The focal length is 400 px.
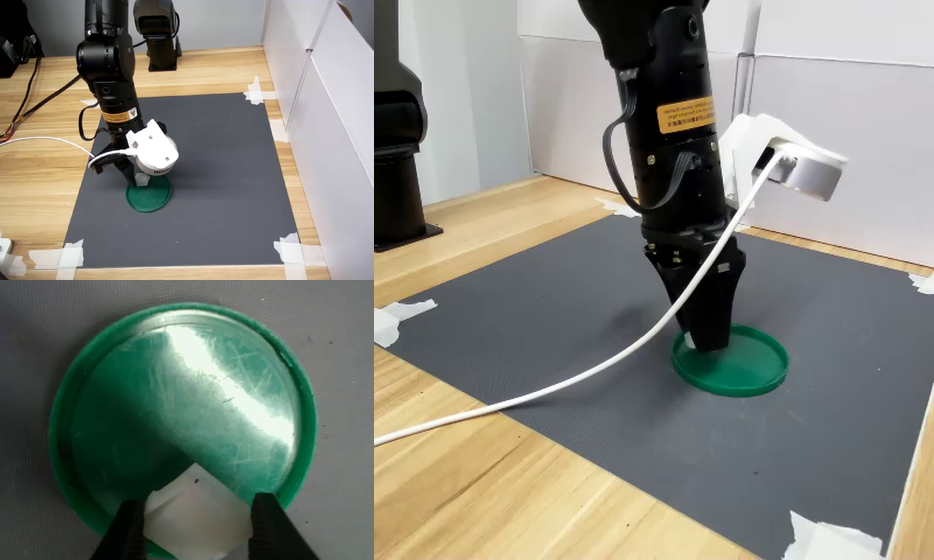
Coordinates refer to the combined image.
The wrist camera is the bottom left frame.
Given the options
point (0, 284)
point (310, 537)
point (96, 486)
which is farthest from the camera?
point (310, 537)

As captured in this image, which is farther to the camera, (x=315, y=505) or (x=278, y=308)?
(x=315, y=505)

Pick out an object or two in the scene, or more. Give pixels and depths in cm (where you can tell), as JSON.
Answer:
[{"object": "green lid", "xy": [185, 393], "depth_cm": 13.0}, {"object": "white terminal", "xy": [198, 519]}]

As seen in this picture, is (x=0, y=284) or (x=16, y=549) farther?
(x=16, y=549)

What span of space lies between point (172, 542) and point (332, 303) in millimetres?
92

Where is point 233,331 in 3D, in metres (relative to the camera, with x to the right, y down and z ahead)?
(0.015, -0.028, 0.127)

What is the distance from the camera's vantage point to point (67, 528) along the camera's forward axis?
0.460 feet

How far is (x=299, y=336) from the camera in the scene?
0.134 meters

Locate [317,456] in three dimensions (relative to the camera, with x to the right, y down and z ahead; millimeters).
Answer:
(48, 13, 148)

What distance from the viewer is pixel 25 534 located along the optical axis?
138 mm

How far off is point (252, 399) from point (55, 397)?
65 mm

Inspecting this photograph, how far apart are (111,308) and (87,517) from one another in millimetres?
69

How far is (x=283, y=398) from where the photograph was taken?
13.6 centimetres

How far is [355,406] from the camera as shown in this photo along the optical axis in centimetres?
14.5

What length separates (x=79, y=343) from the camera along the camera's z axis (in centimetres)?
12.3

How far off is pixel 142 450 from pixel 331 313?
78 mm

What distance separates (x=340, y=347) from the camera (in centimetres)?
13.7

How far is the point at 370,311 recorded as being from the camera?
0.135 m
